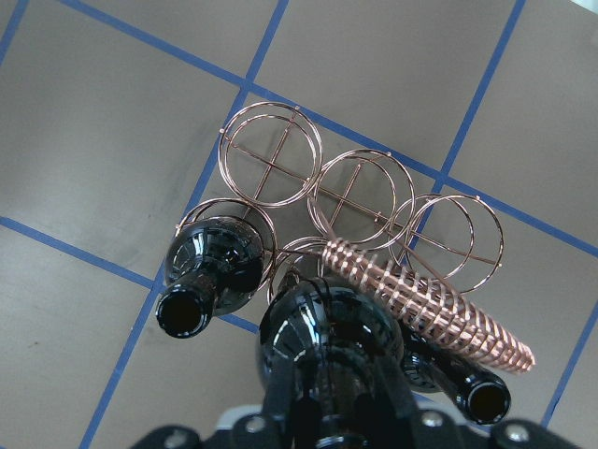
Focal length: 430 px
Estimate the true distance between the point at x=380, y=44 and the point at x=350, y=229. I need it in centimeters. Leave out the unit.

20.3

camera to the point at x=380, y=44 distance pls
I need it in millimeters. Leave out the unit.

467

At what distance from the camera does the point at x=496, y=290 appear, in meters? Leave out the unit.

0.493

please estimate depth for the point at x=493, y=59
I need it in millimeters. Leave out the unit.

475

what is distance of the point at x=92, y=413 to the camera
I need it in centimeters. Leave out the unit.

47.8

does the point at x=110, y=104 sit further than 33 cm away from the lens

yes

